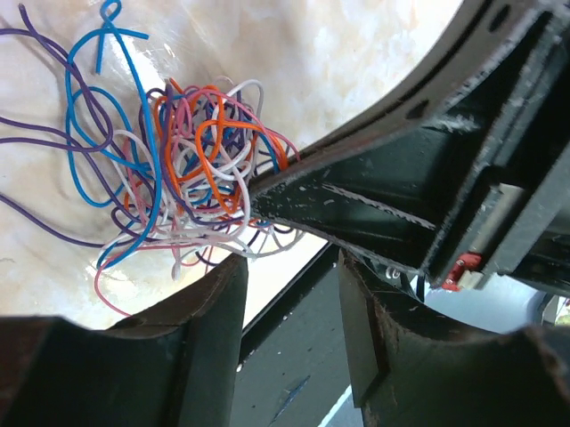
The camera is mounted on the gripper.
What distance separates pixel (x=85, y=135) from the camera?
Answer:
15.2 cm
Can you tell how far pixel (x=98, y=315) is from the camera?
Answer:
17.4 cm
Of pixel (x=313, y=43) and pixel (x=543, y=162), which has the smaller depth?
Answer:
pixel (x=543, y=162)
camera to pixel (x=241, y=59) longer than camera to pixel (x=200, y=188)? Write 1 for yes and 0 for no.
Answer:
1
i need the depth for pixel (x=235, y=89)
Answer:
18.1 cm
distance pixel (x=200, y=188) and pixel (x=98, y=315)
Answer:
8.8 cm
